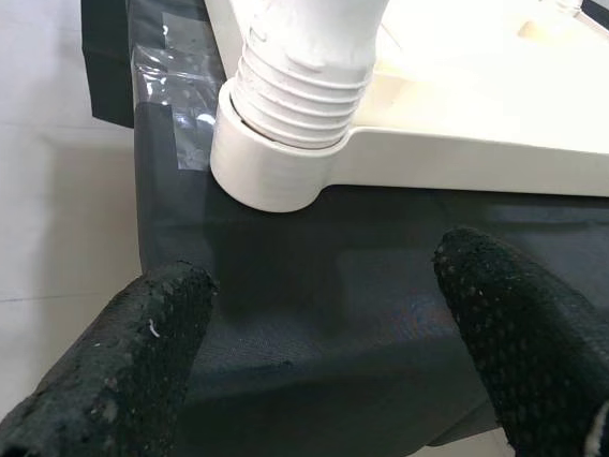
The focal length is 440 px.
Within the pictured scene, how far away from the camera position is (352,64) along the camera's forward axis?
0.539 ft

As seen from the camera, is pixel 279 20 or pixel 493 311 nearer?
pixel 493 311

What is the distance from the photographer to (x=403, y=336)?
18.8 cm

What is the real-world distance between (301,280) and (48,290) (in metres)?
0.812

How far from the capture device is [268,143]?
0.177 metres

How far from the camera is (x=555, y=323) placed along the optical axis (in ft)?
0.214

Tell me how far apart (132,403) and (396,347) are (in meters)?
0.141

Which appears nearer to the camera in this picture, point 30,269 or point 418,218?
point 418,218

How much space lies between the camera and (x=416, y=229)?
0.231 metres

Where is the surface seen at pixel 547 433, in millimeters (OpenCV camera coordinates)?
(36, 30, 63)

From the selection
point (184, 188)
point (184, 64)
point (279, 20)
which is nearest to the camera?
point (279, 20)

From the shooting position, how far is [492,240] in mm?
93

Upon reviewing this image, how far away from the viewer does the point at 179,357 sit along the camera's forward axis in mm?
79

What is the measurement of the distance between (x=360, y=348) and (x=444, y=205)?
110mm

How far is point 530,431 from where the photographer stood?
67mm

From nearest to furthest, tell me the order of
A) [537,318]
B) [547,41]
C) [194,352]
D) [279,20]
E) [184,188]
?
[537,318], [194,352], [279,20], [184,188], [547,41]

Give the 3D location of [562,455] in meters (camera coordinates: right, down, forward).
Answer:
(0.037, 0.032, 0.061)

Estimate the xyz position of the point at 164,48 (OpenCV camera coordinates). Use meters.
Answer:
(-0.088, -0.114, 0.276)

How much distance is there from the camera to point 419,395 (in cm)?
20.1

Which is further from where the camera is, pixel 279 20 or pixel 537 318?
pixel 279 20

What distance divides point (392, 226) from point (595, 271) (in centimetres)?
12.5

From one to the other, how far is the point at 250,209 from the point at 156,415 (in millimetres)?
142

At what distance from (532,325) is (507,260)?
1.8 cm
